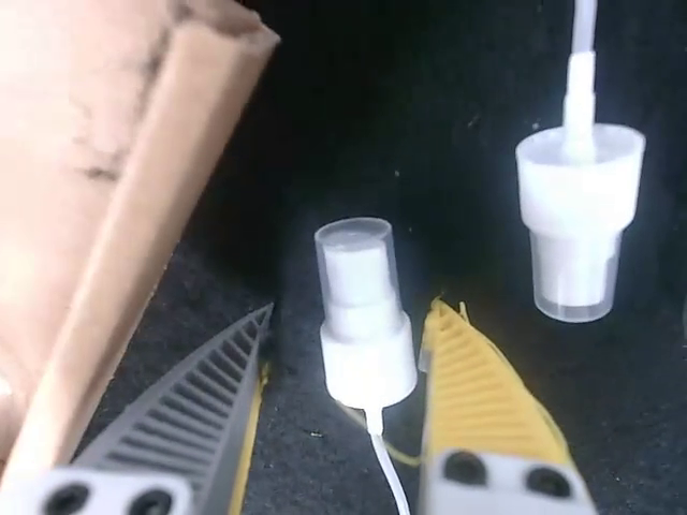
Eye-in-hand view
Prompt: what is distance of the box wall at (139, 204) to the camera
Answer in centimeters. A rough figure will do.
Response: 7 centimeters.

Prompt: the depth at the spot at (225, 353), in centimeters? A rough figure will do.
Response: 11 centimeters.

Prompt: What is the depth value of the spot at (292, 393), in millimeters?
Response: 147 millimeters.

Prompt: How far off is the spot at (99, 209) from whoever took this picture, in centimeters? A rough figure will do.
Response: 13 centimeters.

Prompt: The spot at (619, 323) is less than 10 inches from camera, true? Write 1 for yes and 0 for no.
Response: 1

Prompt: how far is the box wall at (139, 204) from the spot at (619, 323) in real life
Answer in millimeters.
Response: 127 millimeters.

